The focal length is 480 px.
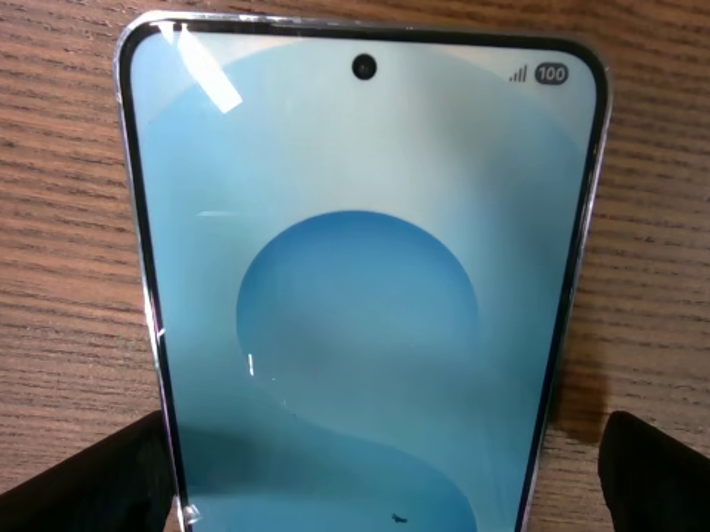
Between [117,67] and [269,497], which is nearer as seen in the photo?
[117,67]

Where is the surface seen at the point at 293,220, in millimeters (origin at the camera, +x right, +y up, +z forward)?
(-10, 7, 81)

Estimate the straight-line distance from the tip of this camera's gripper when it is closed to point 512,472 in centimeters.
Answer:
2.7

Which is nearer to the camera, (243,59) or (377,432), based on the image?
(243,59)

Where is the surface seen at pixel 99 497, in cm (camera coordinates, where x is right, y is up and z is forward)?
(-3.7, -3.4, 7.3)

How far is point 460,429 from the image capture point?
3.70 inches

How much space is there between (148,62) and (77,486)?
6.1 centimetres

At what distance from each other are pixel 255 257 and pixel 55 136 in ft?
0.12

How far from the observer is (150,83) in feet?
0.24

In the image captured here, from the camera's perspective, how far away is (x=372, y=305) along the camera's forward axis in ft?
0.28

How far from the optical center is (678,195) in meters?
0.08

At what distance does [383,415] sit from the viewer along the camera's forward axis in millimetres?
93

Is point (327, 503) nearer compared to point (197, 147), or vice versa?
point (197, 147)

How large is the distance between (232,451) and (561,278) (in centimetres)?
7.2

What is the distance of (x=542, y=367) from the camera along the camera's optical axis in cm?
8.9

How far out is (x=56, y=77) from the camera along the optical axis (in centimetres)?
7.8

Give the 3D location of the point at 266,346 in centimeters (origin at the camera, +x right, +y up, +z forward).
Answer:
(-1.6, -1.5, 9.0)

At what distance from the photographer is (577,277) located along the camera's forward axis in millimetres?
83

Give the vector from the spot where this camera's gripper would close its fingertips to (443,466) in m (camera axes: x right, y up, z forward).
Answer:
(0.011, -0.007, 0.003)

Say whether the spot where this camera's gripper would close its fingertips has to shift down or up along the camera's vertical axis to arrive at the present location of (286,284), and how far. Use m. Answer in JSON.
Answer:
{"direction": "up", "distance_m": 0.031}

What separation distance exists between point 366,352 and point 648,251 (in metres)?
0.05

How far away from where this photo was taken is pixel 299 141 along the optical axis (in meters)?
0.08

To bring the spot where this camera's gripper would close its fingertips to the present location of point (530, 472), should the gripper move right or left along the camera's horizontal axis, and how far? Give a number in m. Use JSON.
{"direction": "right", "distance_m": 0.029}

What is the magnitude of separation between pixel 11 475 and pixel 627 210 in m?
0.13

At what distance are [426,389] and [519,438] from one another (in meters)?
0.02
